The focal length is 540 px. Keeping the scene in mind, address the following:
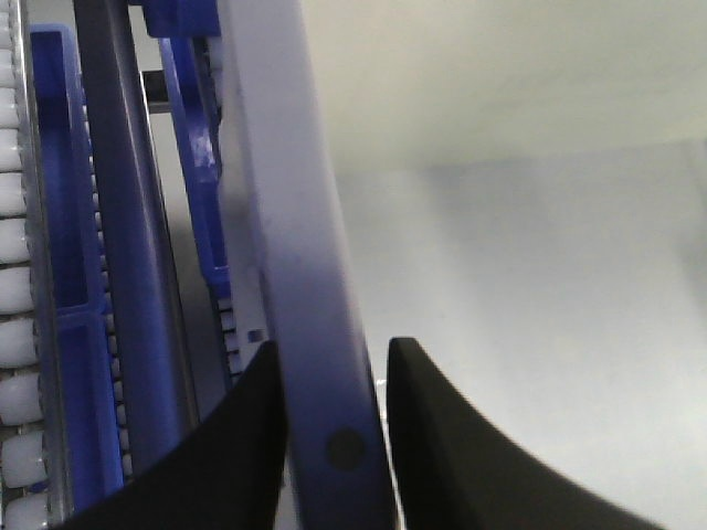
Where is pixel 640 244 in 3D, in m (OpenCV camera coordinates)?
(0.200, 0.002, 0.367)

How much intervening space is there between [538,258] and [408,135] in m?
0.120

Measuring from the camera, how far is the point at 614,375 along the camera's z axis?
0.333 m

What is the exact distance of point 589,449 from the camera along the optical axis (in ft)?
1.040

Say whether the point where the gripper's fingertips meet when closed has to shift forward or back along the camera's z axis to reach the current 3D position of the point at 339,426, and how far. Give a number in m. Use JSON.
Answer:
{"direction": "back", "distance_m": 0.026}

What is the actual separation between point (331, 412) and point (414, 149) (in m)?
0.246

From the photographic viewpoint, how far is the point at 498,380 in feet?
1.048

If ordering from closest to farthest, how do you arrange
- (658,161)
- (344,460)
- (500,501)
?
1. (500,501)
2. (344,460)
3. (658,161)

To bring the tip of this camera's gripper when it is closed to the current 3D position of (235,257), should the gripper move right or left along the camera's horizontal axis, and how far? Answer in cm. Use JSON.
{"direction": "left", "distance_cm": 4.6}

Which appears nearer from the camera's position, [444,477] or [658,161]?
[444,477]

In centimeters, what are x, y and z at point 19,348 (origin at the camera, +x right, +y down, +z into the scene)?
(-18.4, 6.2, 31.7)

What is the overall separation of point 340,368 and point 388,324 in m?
0.225

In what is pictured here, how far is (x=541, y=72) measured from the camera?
278 mm

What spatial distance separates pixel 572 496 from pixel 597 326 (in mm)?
305

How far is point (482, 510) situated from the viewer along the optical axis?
62 millimetres

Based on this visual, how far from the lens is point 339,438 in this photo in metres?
0.094

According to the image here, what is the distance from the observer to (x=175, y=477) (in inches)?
2.73

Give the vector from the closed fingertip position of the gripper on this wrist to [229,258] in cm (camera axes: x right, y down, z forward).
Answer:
(-5.4, -2.1, 14.3)

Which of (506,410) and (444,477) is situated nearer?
(444,477)

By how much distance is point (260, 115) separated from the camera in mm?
107

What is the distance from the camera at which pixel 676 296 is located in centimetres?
36.0

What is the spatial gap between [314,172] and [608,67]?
244mm

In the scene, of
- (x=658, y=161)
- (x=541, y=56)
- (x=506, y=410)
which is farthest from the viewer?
(x=658, y=161)

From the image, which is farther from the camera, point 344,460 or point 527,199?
point 527,199

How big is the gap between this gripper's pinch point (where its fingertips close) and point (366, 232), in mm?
214

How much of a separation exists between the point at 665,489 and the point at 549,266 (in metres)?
0.142

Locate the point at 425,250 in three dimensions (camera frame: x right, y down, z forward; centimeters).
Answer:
(5.3, 0.6, 33.7)
